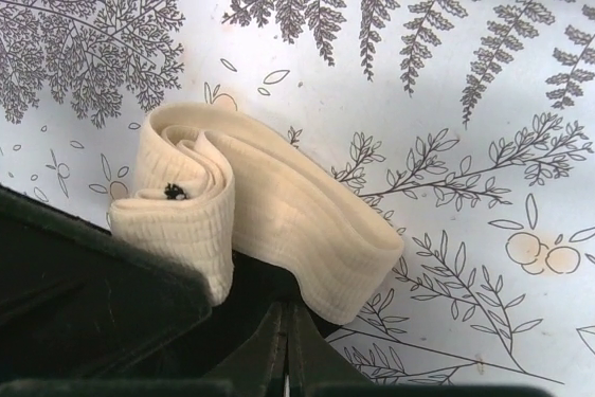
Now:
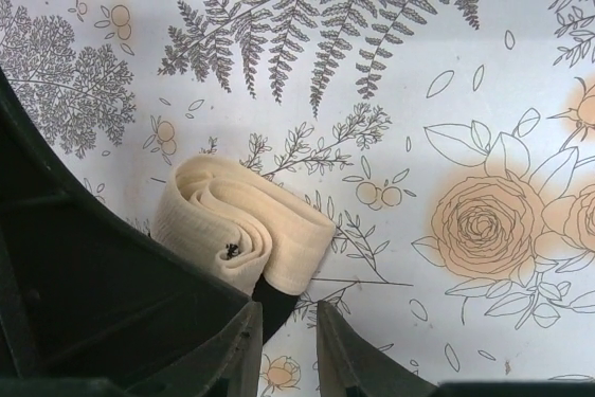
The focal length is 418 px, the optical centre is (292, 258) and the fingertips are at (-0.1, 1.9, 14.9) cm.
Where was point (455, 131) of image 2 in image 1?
out of view
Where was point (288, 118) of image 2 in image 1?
[420, 118]
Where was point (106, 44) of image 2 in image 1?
out of view
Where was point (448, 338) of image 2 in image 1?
out of view
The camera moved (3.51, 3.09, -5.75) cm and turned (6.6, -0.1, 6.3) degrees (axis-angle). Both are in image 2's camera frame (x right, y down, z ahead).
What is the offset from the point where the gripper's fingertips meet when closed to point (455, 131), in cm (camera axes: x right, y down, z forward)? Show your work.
Same point in image 1: out of view, so can't triangulate
Depth by eye: about 15.8 cm
Right of the camera = (x - centre x) * depth / focal length = (455 - 292) * 15.8 / 418 = 6.2 cm
Down from the camera = (y - centre y) * depth / focal length = (131 - 258) * 15.8 / 418 = -4.8 cm
Offset = (right, down, depth) - fingertips = (6.2, -4.8, 15.8) - (-0.1, 1.9, 14.9) = (6.3, -6.7, 0.9) cm
Between the fingers? no
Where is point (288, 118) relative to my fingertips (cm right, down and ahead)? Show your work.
Same point in image 1: (420, 118)
Lens distortion: small
Without the rotation = (420, 118) rotated by (-6.6, 0.1, -6.3) degrees = (404, 157)
Shift in x = 404 - 288 = 116 px
Pixels from centre = 404 - 292 = 112 px
Depth = (focal length * move right - pixels from centre * move ahead) / shift = (418 * 3.51 - 112 * (-5.75)) / 116 = (1467.18 - (-644)) / 116 = 2111.18 / 116 = 18.2 cm
Right of the camera = (x - centre x) * depth / focal length = (288 - 292) * 18.2 / 418 = -0.2 cm
Down from the camera = (y - centre y) * depth / focal length = (118 - 258) * 18.2 / 418 = -6.1 cm
Offset = (right, down, depth) - fingertips = (-0.2, -6.1, 18.2) - (-0.1, 1.9, 14.9) = (-0.1, -8.0, 3.3) cm
Between the fingers? no
